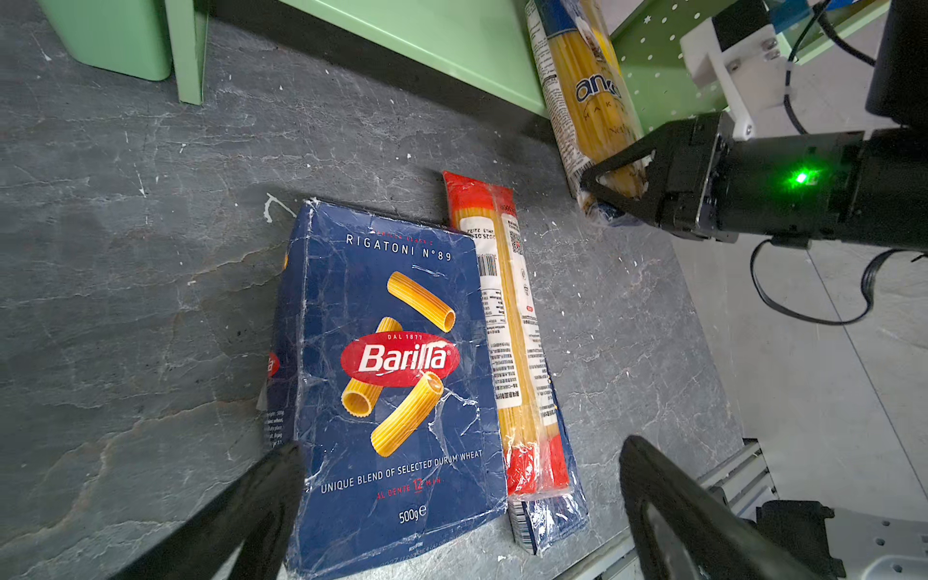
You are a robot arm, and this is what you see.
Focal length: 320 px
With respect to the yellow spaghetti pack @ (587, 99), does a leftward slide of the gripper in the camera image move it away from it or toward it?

away from it

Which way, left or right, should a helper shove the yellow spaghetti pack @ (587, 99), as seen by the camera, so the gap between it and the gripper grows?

right

